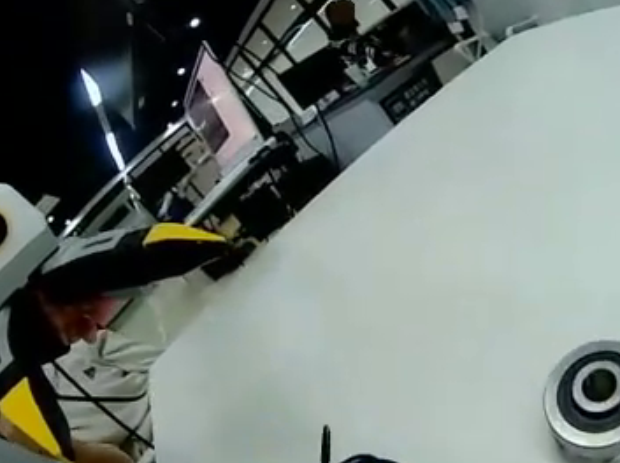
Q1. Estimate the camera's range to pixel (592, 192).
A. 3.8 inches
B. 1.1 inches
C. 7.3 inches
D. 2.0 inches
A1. C

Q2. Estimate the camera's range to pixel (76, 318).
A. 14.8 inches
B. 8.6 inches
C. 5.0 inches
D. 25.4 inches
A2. B

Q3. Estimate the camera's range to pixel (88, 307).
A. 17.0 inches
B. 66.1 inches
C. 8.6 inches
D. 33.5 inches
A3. C

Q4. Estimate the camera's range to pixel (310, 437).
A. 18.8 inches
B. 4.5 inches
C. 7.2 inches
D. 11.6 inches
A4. C

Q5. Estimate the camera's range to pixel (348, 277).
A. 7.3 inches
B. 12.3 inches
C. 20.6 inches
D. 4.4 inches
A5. B

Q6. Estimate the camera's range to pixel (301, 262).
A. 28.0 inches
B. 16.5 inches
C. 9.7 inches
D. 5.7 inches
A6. B

